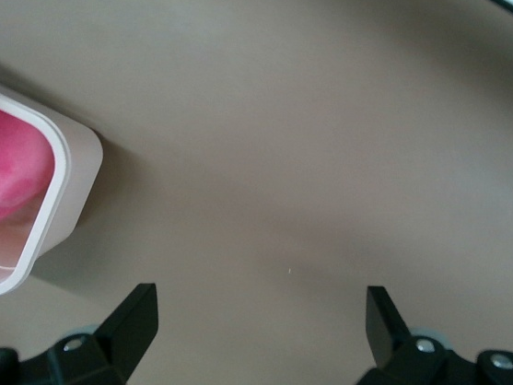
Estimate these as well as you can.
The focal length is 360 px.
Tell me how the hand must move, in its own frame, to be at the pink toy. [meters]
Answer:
To get to the pink toy: 0.322 metres left, 0.046 metres up and 0.289 metres forward.
